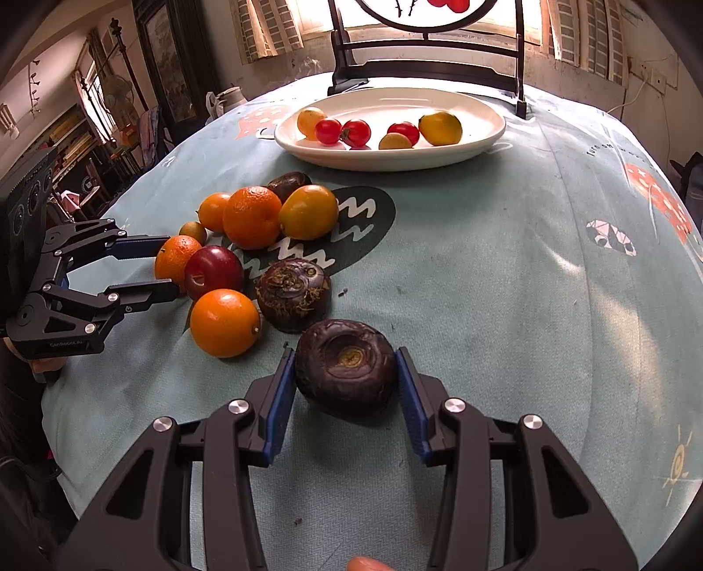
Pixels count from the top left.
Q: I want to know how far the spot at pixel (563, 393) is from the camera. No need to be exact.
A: Somewhere near 9 centimetres.
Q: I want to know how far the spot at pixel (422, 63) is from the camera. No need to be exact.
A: Somewhere near 36 centimetres.
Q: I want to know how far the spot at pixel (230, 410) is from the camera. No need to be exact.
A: Somewhere near 7 centimetres.
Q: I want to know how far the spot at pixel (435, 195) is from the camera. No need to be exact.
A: Somewhere near 19 centimetres.
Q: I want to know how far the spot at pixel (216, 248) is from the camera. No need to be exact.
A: Somewhere near 15 centimetres.
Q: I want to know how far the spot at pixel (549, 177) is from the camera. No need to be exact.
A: Somewhere near 18 centimetres.
